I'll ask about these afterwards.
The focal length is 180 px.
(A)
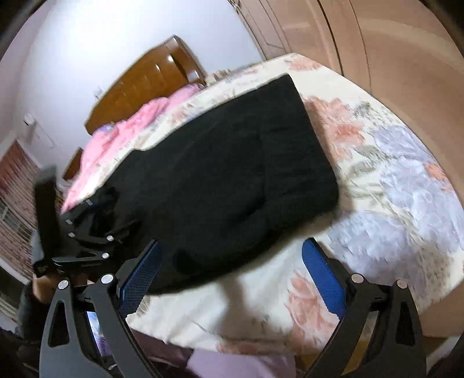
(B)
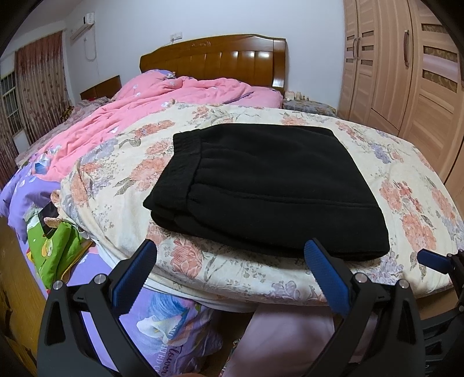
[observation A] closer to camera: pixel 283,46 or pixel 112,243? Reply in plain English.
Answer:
Of pixel 283,46 and pixel 112,243, the shallower in depth is pixel 112,243.
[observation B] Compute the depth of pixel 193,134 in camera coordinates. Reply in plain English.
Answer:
Relative to the camera, pixel 193,134 sits at a depth of 28.1cm.
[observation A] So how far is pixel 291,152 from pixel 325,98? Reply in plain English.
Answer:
Measured in 3D, the distance from pixel 291,152 to pixel 325,98 is 14.4cm.
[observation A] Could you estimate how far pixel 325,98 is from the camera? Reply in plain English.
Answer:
The camera is separated from pixel 325,98 by 19.4cm.
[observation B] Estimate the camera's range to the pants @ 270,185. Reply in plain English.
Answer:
The range from the camera to the pants @ 270,185 is 18.9cm.
